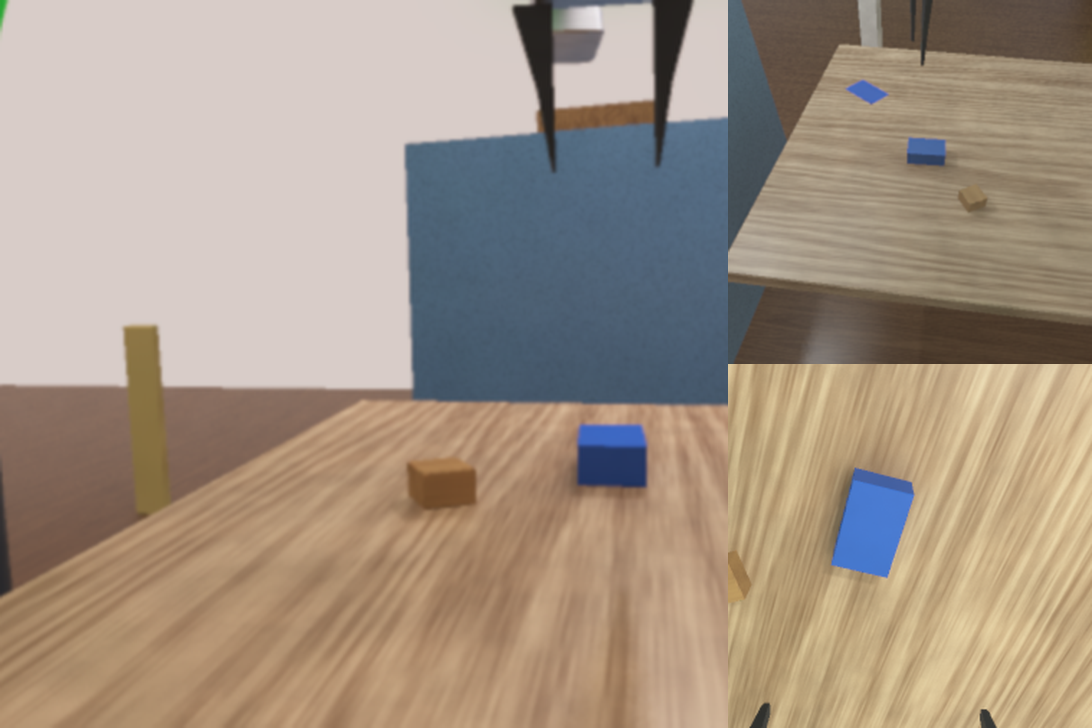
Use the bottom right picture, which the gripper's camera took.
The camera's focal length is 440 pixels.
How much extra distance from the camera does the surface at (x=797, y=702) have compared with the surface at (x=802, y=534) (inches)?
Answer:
3.2 inches
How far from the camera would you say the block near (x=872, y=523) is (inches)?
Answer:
12.0 inches
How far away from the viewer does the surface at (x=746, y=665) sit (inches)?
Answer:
15.4 inches
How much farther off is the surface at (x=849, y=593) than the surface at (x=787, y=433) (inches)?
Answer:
2.6 inches
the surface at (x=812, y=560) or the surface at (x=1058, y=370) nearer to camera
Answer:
the surface at (x=1058, y=370)
